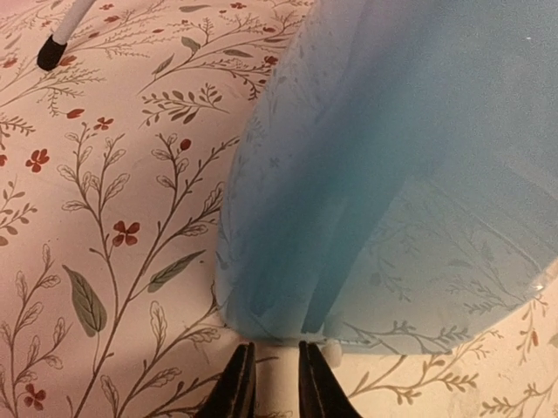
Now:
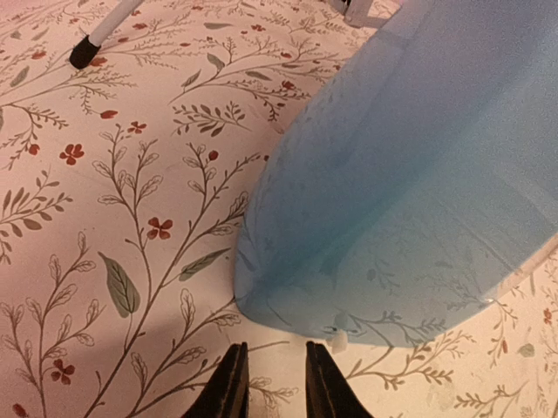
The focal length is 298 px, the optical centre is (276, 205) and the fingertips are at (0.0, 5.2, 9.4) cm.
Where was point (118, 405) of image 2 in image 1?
out of view
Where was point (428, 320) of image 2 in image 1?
[448, 329]
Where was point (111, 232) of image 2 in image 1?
[75, 241]
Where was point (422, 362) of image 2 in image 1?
[441, 368]
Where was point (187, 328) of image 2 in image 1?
[158, 347]
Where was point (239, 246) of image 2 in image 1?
[215, 247]
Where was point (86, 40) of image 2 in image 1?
[51, 40]
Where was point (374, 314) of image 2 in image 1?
[382, 325]
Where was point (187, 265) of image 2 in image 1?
[157, 273]
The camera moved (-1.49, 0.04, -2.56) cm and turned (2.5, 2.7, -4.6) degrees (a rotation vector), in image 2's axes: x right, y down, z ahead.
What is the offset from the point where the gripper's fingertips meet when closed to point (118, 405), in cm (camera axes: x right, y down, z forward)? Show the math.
In image 1: out of view, so can't triangulate
Depth by eye ≈ 9.5 cm
Right of the camera ≈ -6.8 cm
Down from the camera ≈ 8.6 cm
From the fingertips = (right, down, depth) - fingertips = (-6.8, 8.6, 9.5) - (0.0, 5.2, 9.4) = (-6.8, 3.4, 0.1) cm
Between the fingers? no
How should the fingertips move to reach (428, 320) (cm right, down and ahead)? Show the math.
In image 1: (448, 329)
Lens distortion: large, but it mostly cancels out here
Corrected for the turn = (448, 329) rotated by (-2.5, -2.7, 4.6) degrees = (422, 354)
Shift in y = 354 - 320 = 34 px
Pixels from centre = 354 - 205 = 149 px
Depth = (focal length × move down - pixels from centre × move ahead) / shift = (298 × 0.04 - 149 × (-2.56)) / 34 = (11.92 - (-381.44)) / 34 = 393.36 / 34 = 11.6 cm
Right of the camera ≈ 6.9 cm
Down from the camera ≈ 5.2 cm
From the fingertips = (right, down, depth) - fingertips = (6.9, 5.2, 11.6) - (0.0, 5.2, 9.4) = (6.9, 0.0, 2.2) cm
Between the fingers? no
